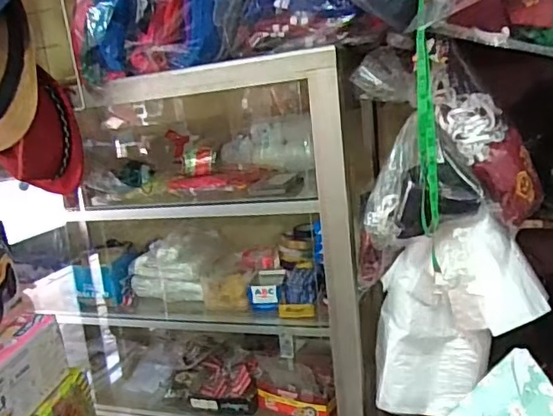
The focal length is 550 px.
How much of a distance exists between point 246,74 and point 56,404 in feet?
1.943

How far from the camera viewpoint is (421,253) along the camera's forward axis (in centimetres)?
88.6

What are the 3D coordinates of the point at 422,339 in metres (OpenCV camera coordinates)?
(0.235, 0.213, 0.896)

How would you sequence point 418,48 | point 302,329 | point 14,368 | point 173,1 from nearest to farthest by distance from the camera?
point 14,368, point 418,48, point 173,1, point 302,329

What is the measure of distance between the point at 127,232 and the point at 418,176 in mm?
916

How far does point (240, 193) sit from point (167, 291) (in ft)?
0.956

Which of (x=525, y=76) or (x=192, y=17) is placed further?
(x=525, y=76)

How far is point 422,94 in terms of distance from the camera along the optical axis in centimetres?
77.0

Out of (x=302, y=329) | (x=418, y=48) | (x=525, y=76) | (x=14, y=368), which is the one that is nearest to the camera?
(x=14, y=368)

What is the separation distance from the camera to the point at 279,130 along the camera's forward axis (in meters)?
1.160

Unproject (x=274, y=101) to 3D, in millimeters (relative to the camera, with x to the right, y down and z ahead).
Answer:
(-6, -217, 1149)

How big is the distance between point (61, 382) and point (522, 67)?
0.993 meters

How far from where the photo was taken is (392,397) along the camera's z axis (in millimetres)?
898

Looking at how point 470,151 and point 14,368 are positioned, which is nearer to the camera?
point 14,368

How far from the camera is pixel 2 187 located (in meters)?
1.598

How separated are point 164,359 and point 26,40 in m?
0.771

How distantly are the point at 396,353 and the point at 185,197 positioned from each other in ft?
1.558

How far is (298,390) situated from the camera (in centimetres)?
104.0

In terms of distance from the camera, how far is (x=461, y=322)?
2.651ft

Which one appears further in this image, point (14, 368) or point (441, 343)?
point (441, 343)

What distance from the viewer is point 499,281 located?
0.796 meters

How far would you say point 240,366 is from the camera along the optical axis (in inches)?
46.28

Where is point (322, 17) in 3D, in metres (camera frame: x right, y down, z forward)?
(0.067, -0.285, 0.857)
